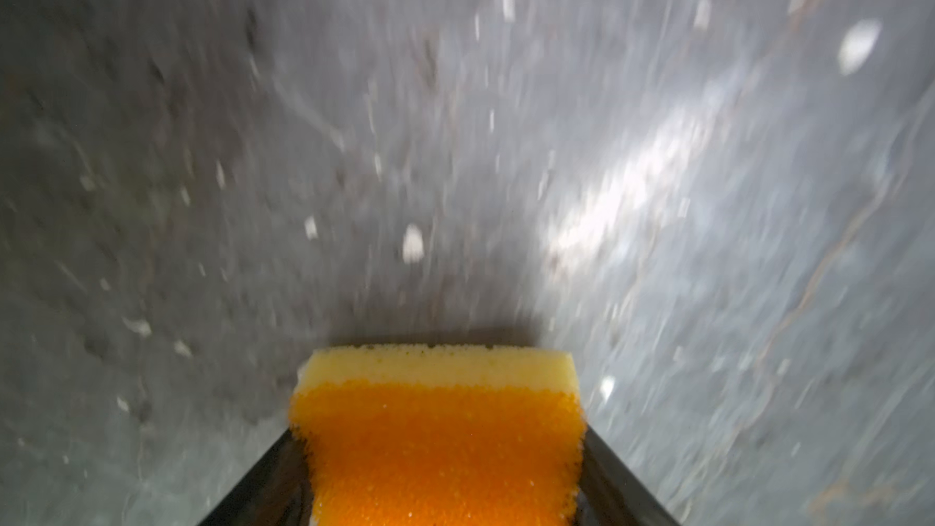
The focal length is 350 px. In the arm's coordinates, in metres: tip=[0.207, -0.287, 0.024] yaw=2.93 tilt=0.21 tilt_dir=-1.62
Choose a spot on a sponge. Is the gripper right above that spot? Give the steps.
Sponge: pixel (439, 457)
Going straight down, the gripper lands at: (435, 441)
Offset right in the image ≈ 0.002 m
Offset up in the image ≈ 0.010 m (measured in the arm's xy plane; from this camera angle, the point appears below the landing spot)
Image right, in the arm's axes = (cos(yaw), sin(yaw)) = (cos(2.93), sin(2.93)) = (-0.978, 0.210)
Image up, in the arm's axes = (-sin(yaw), cos(yaw)) = (-0.210, -0.978)
Move = offset right · image right + offset up · image up = 0.002 · (-0.978, 0.210) + 0.010 · (-0.210, -0.978) = (-0.004, -0.009) m
New position = tip + move = (0.207, -0.287) + (-0.004, -0.009) = (0.203, -0.296) m
Length of the move = √((-0.004)² + (-0.009)²) = 0.010 m
Lined up (within 0.02 m)? 0.010 < 0.02, so yes
